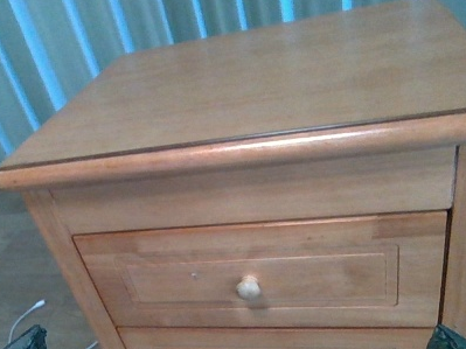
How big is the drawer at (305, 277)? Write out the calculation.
Real span ~ 36.8 cm
Endpoints: (98, 291), (442, 268)
Span in pixels = sqrt((442 - 98)**2 + (291 - 268)**2) = 345 px
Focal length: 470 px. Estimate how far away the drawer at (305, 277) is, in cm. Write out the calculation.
Depth = focal length * real span / span in pixels = 470 * 36.8 / 345 = 50.1 cm
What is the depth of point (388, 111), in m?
0.37
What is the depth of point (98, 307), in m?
0.57
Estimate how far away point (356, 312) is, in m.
0.49
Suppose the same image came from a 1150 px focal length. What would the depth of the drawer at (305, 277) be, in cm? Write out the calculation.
Depth = focal length * real span / span in pixels = 1150 * 36.8 / 345 = 122.7 cm
